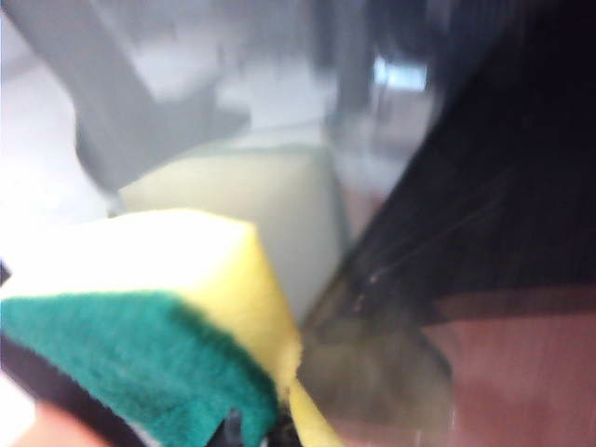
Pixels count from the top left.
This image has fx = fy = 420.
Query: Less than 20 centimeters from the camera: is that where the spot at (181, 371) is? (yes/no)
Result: Yes
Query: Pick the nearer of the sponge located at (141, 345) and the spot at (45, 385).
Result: The nearer to the camera, of the sponge located at (141, 345) and the spot at (45, 385), is the sponge located at (141, 345).
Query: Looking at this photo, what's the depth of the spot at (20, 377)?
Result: The z-distance from the camera to the spot at (20, 377) is 53.6 centimeters.
